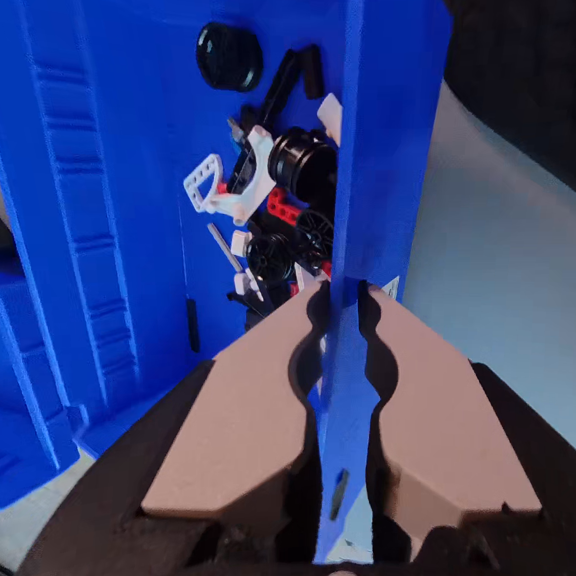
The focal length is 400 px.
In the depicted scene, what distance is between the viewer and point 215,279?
312mm

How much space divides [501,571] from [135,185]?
11.48 inches

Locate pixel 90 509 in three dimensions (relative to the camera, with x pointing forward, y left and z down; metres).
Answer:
(0.066, 0.031, 0.036)

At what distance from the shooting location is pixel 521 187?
214 mm

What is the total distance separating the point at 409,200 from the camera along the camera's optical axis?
0.17 meters

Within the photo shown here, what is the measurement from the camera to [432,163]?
233 mm

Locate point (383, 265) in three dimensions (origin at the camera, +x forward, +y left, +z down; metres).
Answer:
(0.161, -0.041, -0.009)

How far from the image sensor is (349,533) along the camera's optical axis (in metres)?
0.35

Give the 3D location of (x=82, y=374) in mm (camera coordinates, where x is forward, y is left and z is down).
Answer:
(286, 134, 60)

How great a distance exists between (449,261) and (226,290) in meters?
0.16

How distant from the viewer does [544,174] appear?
207 mm

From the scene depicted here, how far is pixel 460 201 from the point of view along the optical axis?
0.23 meters

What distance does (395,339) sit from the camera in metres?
0.10

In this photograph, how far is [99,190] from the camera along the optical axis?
275 mm
